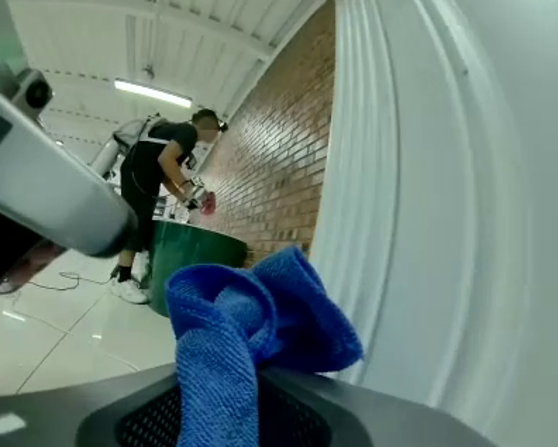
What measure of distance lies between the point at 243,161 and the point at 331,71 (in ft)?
3.70

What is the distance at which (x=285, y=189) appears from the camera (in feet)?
3.81

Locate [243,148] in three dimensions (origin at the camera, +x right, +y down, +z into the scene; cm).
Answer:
(-33.9, -75.8, 211.4)

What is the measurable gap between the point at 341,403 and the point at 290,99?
164.7cm

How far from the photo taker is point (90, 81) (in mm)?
2483

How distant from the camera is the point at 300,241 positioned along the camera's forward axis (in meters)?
0.92

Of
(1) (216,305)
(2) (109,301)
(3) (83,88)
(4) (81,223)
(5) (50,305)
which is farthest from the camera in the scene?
(3) (83,88)

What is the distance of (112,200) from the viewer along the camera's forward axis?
58mm

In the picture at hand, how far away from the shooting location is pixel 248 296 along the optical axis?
93 mm

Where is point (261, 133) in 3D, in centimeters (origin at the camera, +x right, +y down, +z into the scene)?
(-12.6, -75.4, 175.8)

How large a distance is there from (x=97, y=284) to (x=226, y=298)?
1708 millimetres

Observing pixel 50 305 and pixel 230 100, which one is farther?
pixel 230 100

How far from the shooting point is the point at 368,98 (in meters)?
0.13

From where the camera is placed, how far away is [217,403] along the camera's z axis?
0.190ft

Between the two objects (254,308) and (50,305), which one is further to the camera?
(50,305)

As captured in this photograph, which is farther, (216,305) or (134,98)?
(134,98)

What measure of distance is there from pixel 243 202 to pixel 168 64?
263.3cm

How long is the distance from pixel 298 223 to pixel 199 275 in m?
0.89

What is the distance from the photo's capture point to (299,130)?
1203mm

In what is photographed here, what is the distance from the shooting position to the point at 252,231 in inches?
53.60

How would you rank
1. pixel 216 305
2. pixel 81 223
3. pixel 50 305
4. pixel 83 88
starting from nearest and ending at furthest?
pixel 81 223 → pixel 216 305 → pixel 50 305 → pixel 83 88

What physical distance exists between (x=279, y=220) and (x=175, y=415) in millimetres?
1067

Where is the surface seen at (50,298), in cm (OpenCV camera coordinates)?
(-111.1, 33.2, 62.2)
